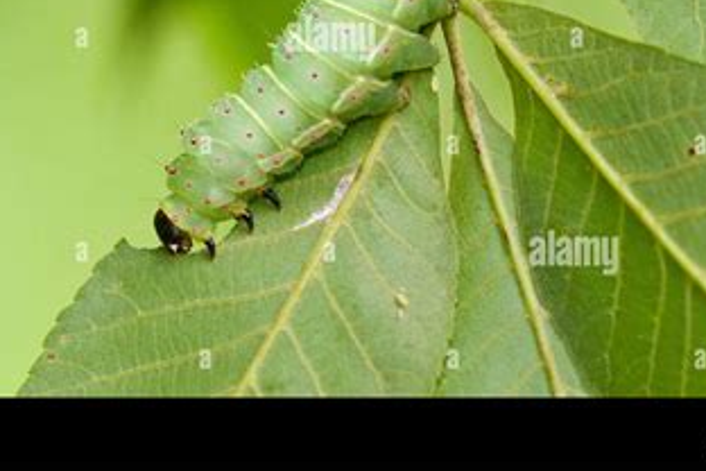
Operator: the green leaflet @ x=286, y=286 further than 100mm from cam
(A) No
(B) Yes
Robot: B
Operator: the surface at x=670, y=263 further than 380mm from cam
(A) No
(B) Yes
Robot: A
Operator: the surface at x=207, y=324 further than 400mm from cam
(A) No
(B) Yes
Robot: A
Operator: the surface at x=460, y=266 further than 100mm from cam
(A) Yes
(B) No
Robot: A
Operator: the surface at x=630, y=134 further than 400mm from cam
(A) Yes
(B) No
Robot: B
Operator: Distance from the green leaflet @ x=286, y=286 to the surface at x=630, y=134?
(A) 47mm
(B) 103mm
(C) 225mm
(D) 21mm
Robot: A
